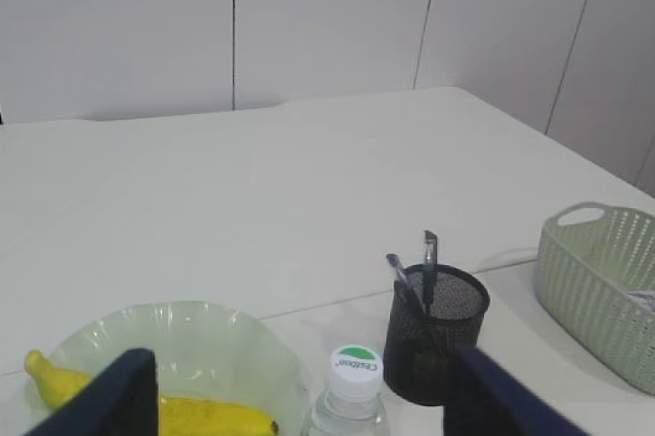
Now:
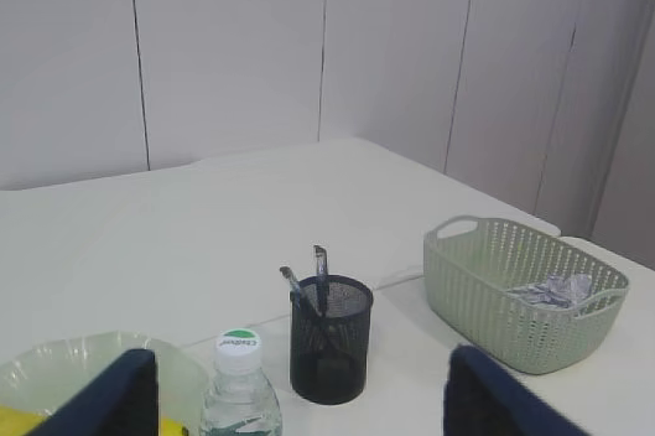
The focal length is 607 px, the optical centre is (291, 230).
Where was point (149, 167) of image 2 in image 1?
[234, 107]
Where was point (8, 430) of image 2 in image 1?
hidden
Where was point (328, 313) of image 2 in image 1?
[435, 309]
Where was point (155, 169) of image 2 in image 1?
[241, 109]
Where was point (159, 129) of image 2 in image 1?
[247, 66]
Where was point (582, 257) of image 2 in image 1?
out of view
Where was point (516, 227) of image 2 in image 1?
[650, 220]
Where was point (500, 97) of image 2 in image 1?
[622, 52]
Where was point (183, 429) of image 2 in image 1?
[273, 423]
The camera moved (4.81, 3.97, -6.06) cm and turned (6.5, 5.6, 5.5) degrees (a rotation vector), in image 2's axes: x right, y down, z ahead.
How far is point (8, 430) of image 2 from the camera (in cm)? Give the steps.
Match in image 1: hidden, so can't triangulate
Estimated depth ≈ 51.3 cm
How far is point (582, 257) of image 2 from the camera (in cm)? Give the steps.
Match in image 1: out of view, so can't triangulate
Estimated depth ≈ 72.8 cm
